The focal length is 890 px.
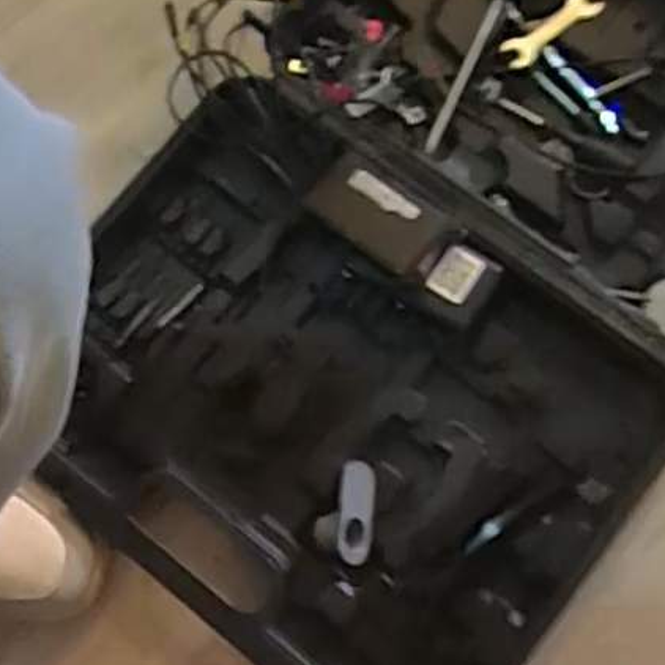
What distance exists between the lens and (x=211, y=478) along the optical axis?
61.3 centimetres

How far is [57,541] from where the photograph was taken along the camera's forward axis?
576 millimetres

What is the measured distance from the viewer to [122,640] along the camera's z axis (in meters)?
0.602

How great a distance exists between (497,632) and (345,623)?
0.330 ft

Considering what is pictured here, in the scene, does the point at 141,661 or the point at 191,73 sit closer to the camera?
the point at 141,661

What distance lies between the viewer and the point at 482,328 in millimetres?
635

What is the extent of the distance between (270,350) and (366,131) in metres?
0.175

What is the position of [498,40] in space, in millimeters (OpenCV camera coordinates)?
(131, -231, 723)

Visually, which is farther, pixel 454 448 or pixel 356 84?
pixel 356 84

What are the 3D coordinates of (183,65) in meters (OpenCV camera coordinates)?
(-0.110, -0.196, 0.660)

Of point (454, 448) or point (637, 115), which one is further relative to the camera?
point (637, 115)

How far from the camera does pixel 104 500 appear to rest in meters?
0.601

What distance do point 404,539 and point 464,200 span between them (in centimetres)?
24.4

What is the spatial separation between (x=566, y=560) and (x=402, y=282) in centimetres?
21.7

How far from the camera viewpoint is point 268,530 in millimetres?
611

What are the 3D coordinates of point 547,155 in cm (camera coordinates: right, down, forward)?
(16.1, -13.3, 68.5)

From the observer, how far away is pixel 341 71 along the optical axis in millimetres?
717

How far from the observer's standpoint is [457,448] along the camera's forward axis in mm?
622

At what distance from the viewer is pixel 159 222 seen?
671 mm

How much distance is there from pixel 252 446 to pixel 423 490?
4.80 inches

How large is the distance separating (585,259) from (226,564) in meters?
0.339
